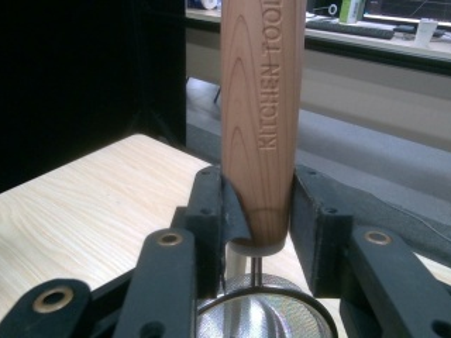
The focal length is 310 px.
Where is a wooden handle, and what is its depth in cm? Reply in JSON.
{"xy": [262, 23], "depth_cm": 8.0}
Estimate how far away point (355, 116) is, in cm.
153.7
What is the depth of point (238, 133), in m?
0.090
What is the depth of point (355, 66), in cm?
141.8
